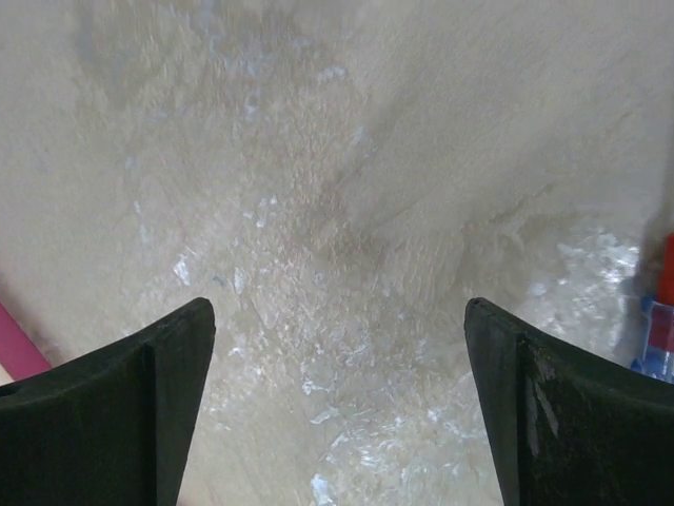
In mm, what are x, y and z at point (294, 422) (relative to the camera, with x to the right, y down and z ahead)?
(-19, 76, 203)

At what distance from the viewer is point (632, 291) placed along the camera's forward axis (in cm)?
15.7

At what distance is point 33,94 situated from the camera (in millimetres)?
203

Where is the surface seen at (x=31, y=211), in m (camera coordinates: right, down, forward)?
(-0.144, -0.020, 0.216)

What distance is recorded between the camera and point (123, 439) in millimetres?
89

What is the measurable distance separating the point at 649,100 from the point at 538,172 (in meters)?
0.039

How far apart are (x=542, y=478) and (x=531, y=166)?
0.339 feet

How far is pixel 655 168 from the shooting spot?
0.148 metres

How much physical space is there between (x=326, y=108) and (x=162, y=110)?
0.070 meters

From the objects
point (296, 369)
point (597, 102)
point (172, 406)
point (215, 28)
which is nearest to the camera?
point (172, 406)

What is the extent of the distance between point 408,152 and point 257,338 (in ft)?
0.331

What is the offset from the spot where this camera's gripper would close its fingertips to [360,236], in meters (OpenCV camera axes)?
(0.008, -0.024, 0.029)

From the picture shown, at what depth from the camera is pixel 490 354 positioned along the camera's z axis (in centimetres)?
12.5

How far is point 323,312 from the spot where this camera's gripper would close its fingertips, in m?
0.040

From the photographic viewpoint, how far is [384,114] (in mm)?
167

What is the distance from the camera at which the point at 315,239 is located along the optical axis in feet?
0.601

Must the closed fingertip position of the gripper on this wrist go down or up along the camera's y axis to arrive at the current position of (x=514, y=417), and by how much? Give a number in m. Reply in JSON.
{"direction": "down", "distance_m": 0.022}

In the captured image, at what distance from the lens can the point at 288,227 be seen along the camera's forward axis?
18.5 cm

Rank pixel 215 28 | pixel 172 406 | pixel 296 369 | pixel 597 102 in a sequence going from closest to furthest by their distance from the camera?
pixel 172 406
pixel 597 102
pixel 215 28
pixel 296 369

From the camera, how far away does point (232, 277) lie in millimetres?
196

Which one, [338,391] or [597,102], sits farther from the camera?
[338,391]

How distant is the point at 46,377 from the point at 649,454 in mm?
100

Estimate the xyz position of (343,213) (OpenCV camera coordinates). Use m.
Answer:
(0.003, -0.015, 0.178)

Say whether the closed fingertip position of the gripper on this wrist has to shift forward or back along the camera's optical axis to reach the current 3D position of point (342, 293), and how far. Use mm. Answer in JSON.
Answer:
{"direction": "forward", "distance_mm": 36}

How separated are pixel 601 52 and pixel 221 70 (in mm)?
134
